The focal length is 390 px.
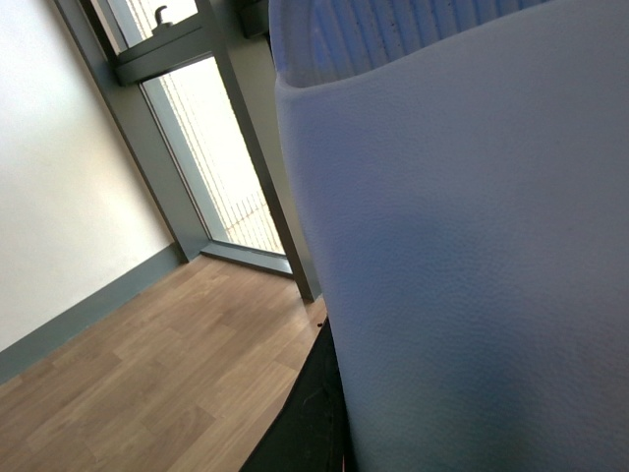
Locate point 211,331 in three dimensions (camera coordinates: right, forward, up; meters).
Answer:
(-0.307, 1.179, -0.273)

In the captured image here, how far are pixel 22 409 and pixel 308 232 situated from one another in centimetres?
140.1

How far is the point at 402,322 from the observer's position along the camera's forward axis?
0.07m

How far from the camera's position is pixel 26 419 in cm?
106.9

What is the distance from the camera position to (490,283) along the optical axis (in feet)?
0.21

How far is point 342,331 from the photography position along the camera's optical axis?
0.244ft

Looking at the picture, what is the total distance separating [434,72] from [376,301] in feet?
0.13

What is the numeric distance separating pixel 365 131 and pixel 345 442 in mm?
54

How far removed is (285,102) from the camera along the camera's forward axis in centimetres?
7.4

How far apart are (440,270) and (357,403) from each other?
29 millimetres

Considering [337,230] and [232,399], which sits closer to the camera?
[337,230]

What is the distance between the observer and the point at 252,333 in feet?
3.70

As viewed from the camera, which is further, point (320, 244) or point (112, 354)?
point (112, 354)

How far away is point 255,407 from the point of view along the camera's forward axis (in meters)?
0.92

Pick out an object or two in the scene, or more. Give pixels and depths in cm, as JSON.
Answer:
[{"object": "pale blue-white slide sandal", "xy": [462, 256], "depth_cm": 6.4}]

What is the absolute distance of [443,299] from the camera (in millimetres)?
65

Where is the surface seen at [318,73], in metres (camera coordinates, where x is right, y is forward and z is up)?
(0.001, 0.078, 0.033)
